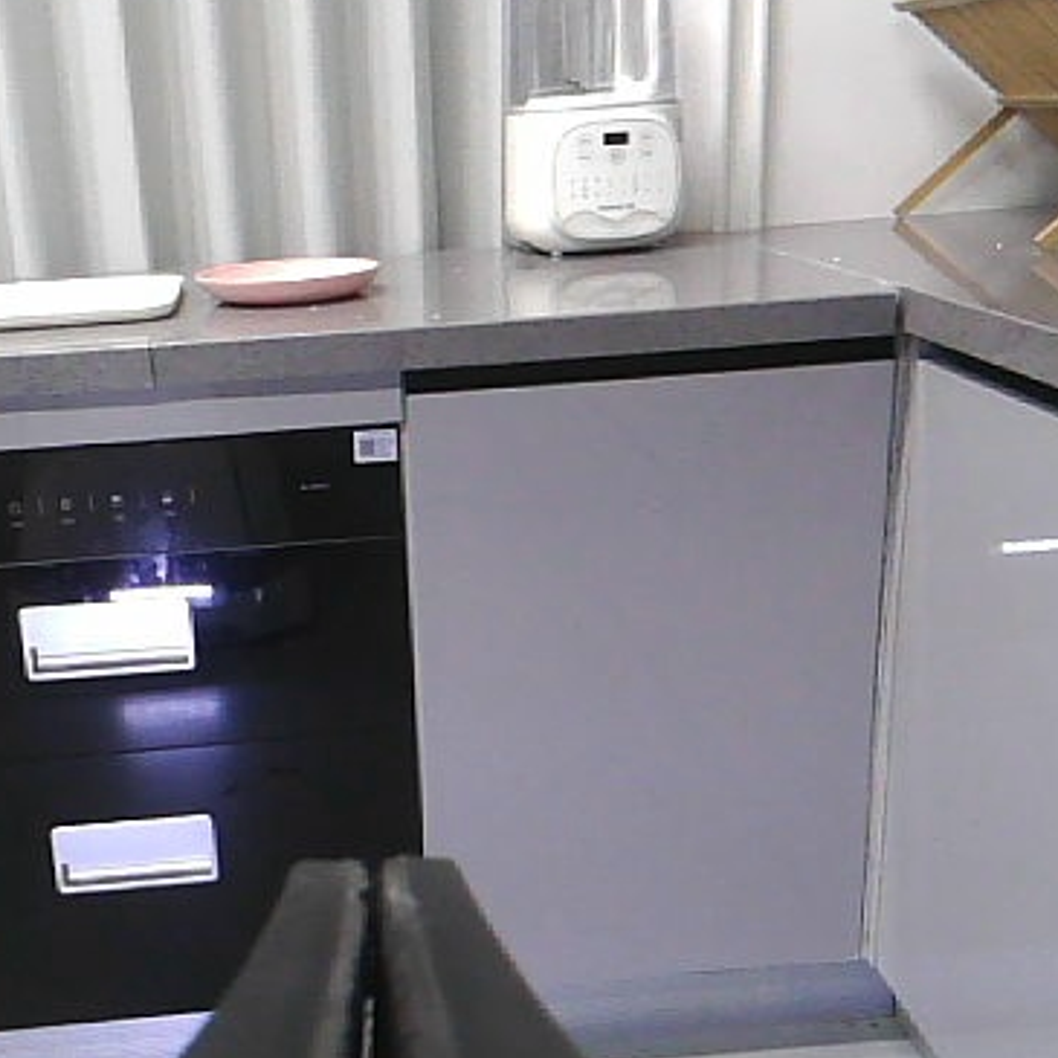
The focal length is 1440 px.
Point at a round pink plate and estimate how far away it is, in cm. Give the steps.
Pixel: (297, 276)
Edge pixels: (198, 281), (369, 281)
Apparent span = 369 - 198 = 171 px
Physical span: about 17.6 cm
Distance = focal length * physical span / apparent span = 1440 * 17.6 / 171 = 148.2 cm
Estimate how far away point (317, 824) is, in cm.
146.9
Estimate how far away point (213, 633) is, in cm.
139.0
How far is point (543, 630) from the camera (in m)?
1.40
